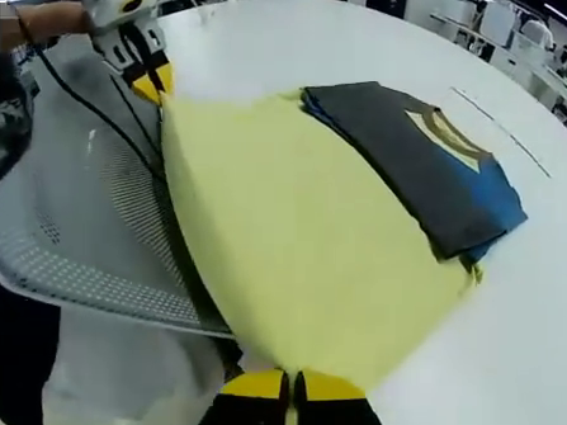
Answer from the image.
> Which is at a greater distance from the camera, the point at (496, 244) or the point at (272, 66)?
the point at (272, 66)
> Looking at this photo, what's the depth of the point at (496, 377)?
0.145 m
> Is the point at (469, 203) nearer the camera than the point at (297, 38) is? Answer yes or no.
yes
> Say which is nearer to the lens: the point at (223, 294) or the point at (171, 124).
the point at (223, 294)
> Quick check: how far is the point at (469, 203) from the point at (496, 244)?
0.056 m
